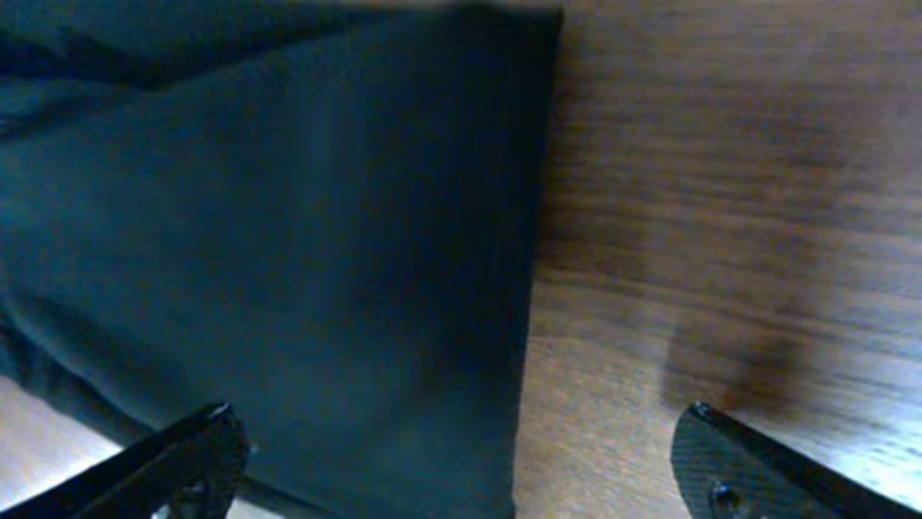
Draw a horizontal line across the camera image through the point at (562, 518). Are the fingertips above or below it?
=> The fingertips appear above the point at (562, 518) in the camera image.
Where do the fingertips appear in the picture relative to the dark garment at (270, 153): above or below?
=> The fingertips appear below the dark garment at (270, 153) in the picture.
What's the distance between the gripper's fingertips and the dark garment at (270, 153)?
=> Around 10.1cm to the dark garment at (270, 153).
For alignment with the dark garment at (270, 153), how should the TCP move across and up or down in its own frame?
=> Move 5.8cm left and 4.1cm up.
